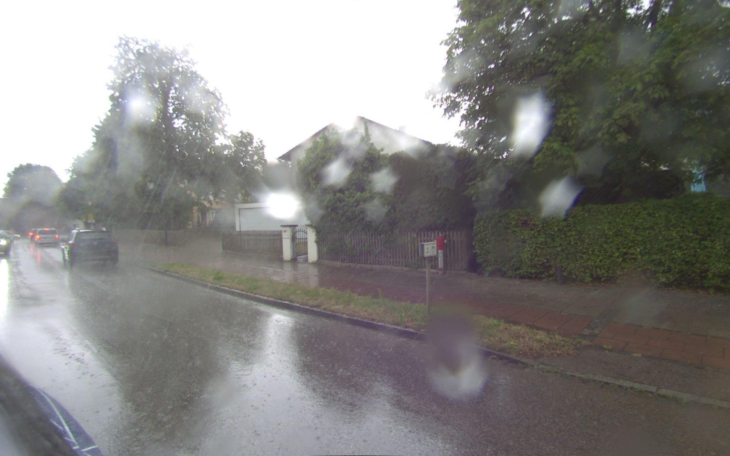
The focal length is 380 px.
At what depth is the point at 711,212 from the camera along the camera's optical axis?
6413 millimetres

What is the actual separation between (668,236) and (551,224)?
1.95 metres

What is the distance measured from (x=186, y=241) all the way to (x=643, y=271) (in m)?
24.6

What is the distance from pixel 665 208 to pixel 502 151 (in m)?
3.26

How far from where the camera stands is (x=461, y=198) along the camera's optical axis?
32.2ft

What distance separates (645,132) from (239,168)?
88.1 feet

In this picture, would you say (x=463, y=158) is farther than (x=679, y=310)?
Yes

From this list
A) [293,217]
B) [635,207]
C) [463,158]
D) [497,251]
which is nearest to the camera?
[635,207]

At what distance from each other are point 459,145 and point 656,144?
4643mm

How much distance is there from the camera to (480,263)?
34.8ft

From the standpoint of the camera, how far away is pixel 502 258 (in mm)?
8767

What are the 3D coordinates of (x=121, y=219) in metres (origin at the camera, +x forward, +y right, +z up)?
(35.23, -22.13, 0.62)

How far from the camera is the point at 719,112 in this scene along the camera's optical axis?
24.4 ft

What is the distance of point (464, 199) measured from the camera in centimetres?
994

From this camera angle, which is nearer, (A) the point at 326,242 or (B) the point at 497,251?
(B) the point at 497,251

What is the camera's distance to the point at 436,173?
32.0ft

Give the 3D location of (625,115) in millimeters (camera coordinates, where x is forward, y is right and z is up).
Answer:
(5811, 4077, 1657)

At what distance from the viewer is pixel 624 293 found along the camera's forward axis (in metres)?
7.05

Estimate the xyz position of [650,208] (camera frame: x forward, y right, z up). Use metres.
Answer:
(6.97, 5.34, 0.32)

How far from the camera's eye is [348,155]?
1266cm

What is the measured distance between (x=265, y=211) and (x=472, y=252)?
19.4 meters

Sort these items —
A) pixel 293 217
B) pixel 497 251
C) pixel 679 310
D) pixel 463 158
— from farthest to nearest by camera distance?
pixel 293 217 > pixel 463 158 > pixel 497 251 > pixel 679 310
